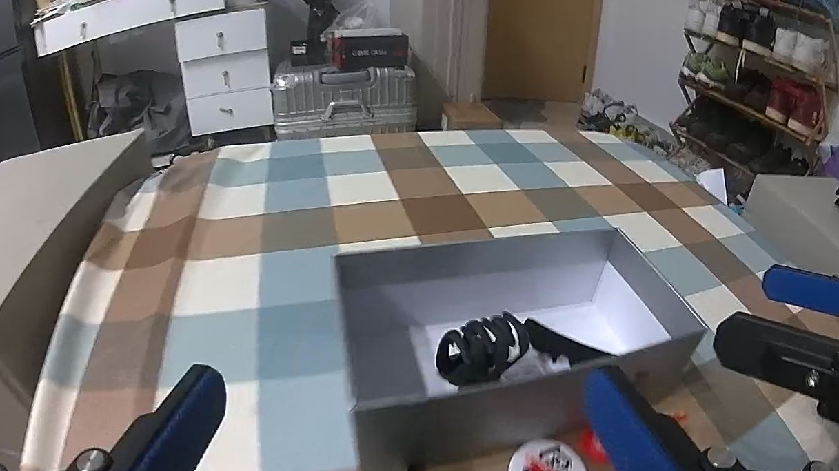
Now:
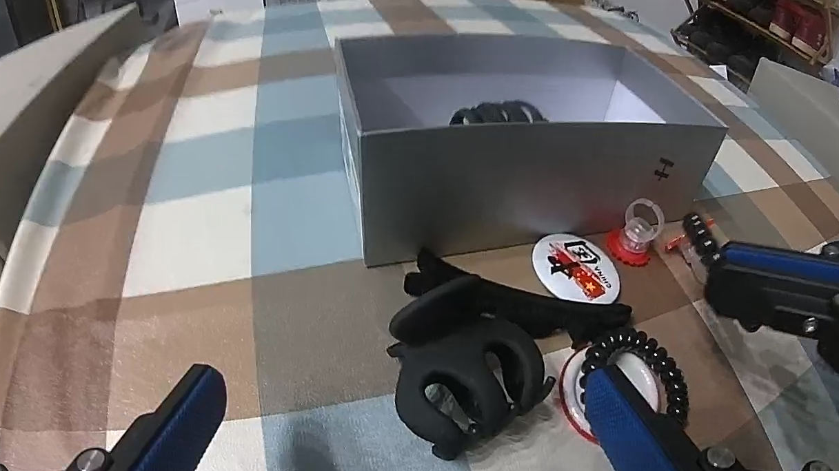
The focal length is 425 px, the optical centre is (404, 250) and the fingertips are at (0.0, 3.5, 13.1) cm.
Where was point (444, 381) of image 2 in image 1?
out of view
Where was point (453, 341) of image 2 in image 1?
out of view
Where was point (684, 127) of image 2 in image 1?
[658, 343]
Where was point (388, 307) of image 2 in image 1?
out of view
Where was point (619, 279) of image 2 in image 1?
out of view
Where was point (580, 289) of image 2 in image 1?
out of view
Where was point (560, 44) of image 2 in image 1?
[550, 237]
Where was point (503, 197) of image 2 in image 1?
[485, 423]
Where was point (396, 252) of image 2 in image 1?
[388, 463]
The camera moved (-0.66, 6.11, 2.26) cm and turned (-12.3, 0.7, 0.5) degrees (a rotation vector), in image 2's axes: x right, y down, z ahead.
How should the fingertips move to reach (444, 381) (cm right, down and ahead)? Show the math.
In image 1: out of view, so can't triangulate
Depth ≈ 12.0 cm
Right of the camera = (x - centre x) × depth / focal length = (444 - 404) × 12.0 / 425 = 1.1 cm
Down from the camera = (y - centre y) × depth / focal length = (381 - 250) × 12.0 / 425 = 3.7 cm
From the fingertips = (right, down, depth) - fingertips = (1.1, 3.7, 12.0) - (0.0, 3.5, 13.1) = (1.1, 0.2, -1.1) cm
Between the fingers? yes
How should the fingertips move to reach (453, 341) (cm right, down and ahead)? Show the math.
In image 1: out of view, so can't triangulate
Depth ≈ 12.2 cm
Right of the camera = (x - centre x) × depth / focal length = (453 - 404) × 12.2 / 425 = 1.4 cm
Down from the camera = (y - centre y) × depth / focal length = (341 - 250) × 12.2 / 425 = 2.6 cm
From the fingertips = (right, down, depth) - fingertips = (1.4, 2.6, 12.2) - (0.0, 3.5, 13.1) = (1.4, -0.9, -0.9) cm
Between the fingers? yes
